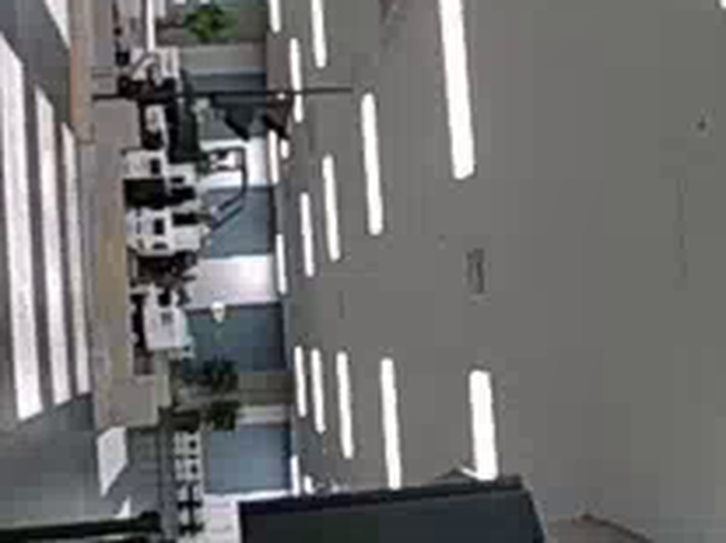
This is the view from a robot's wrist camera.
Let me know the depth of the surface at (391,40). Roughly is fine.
6.2 m
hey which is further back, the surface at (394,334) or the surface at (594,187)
the surface at (394,334)
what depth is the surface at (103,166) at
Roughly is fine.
7.3 m
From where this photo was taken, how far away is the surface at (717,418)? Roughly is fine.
2.6 m
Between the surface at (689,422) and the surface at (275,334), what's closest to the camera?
the surface at (689,422)
